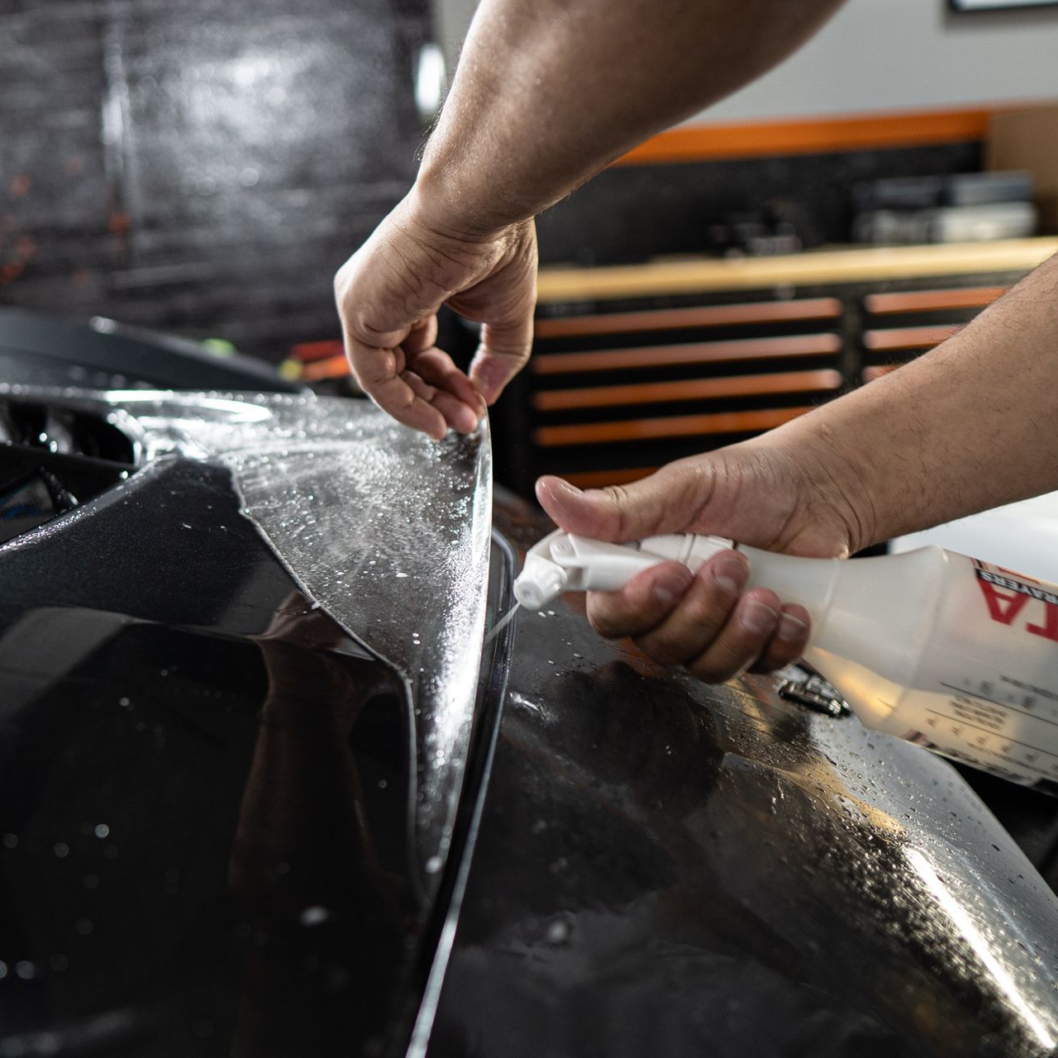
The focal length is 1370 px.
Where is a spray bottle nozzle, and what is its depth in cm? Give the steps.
Pixel: (601, 564)
Edge pixels: (513, 581), (731, 541)
Size in pixels = √((731 - 513)² + (581 - 541)²) = 222 px
Physical size ≈ 10.8 cm
Distance = focal length · physical size / size in pixels = 1370 · 10.8 / 222 = 66.6 cm
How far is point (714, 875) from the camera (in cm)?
56.5
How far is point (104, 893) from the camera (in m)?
0.475
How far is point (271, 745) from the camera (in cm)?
52.7
